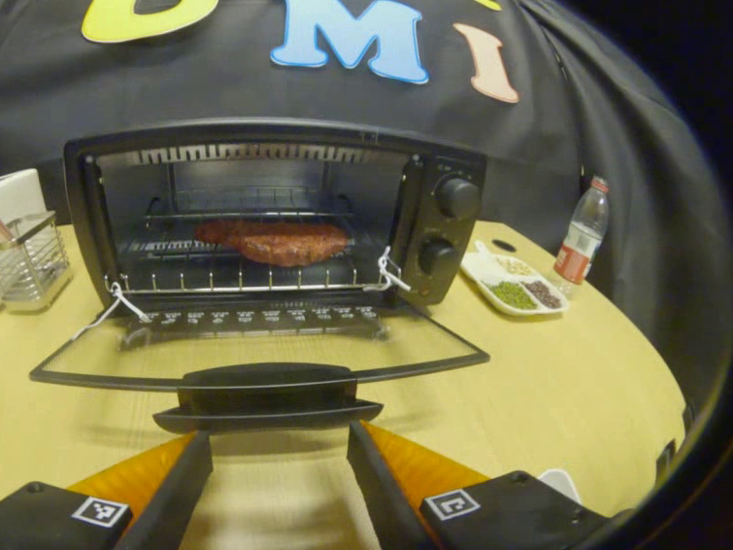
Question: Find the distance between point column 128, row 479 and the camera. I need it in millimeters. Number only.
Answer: 62

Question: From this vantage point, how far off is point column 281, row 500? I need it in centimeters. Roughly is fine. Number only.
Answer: 14

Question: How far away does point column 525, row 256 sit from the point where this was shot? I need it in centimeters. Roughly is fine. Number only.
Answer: 61

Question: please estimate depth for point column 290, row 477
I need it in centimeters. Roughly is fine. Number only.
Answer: 16

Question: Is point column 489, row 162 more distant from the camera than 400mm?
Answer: Yes

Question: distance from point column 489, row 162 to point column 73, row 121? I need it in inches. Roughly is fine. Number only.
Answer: 38

